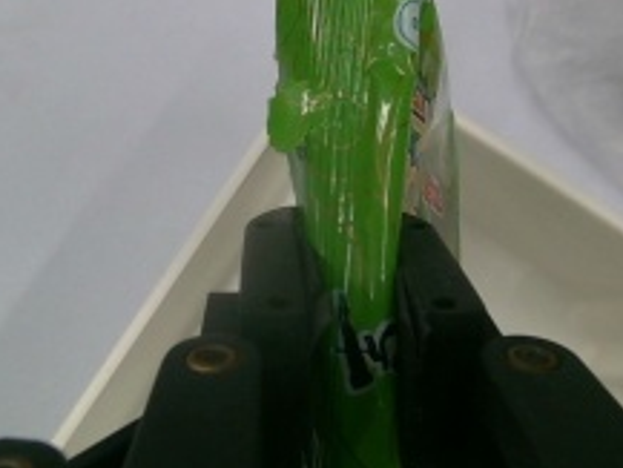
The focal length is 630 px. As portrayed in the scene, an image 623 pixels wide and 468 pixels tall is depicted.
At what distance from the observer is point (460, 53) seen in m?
0.320

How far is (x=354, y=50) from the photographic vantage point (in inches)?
3.48

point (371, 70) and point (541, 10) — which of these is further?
point (541, 10)

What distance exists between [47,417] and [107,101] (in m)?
0.151

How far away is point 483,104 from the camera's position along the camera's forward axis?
0.318 metres

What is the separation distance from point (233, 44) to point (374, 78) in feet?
0.773

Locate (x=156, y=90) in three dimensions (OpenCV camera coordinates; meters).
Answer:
(-0.076, -0.071, 0.300)

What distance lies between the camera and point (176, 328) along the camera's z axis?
0.263 metres

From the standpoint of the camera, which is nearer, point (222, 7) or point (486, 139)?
point (486, 139)

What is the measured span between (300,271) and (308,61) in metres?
0.031

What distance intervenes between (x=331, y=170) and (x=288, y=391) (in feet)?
0.105

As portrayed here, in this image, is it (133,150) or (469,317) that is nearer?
(469,317)

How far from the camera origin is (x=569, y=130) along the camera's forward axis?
0.322m

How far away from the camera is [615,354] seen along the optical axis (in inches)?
11.66

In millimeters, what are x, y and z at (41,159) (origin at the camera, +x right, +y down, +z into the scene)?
(-130, -36, 291)

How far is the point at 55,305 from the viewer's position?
0.934ft

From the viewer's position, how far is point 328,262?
0.298 feet

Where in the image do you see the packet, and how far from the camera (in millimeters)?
(360, 93), 88 millimeters
